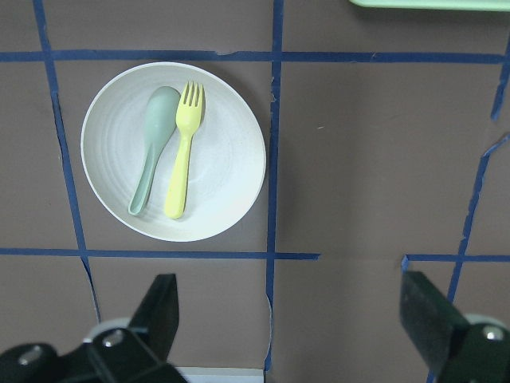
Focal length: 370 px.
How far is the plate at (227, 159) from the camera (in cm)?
38.4
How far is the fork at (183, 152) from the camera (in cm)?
41.9
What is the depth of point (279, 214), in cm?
44.9
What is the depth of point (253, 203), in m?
0.413
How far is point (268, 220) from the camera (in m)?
0.452
